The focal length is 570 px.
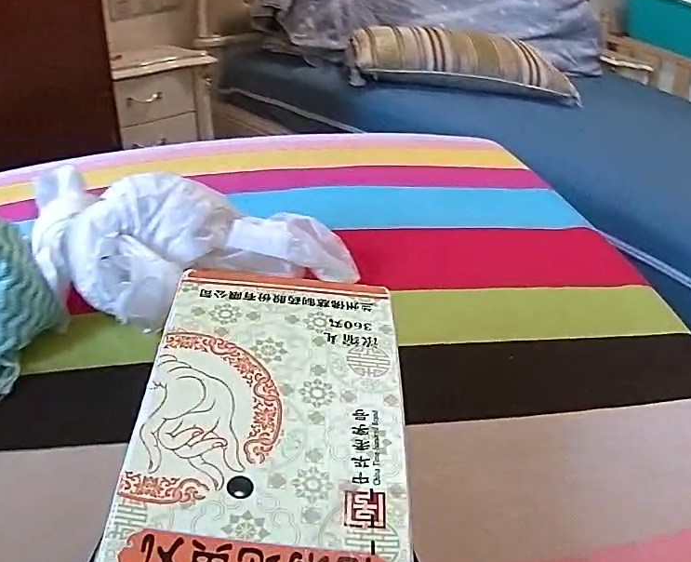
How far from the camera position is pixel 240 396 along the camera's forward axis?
0.106m

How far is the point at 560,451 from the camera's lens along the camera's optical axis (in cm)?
19.3

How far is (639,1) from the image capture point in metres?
2.826

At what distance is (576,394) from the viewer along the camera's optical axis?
0.722ft

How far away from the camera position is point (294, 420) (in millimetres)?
103

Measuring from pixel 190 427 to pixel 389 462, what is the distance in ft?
0.120

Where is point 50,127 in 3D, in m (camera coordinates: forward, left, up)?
(0.706, 0.393, 0.232)

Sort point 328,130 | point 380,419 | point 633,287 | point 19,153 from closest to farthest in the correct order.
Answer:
point 380,419
point 633,287
point 19,153
point 328,130

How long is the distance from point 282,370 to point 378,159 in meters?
0.351

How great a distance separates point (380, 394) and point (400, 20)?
5.656 ft

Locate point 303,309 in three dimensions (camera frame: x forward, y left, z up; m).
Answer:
(0.128, 0.009, -0.006)

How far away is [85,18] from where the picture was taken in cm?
67.0

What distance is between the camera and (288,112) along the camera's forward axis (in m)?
1.574

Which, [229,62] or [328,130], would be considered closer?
[328,130]

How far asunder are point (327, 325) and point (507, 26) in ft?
6.337

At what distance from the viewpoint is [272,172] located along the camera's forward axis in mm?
413

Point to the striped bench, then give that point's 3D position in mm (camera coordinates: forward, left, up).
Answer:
(575,435), at (200, -88, -54)

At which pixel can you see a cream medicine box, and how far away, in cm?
(265, 490), 9.0 cm
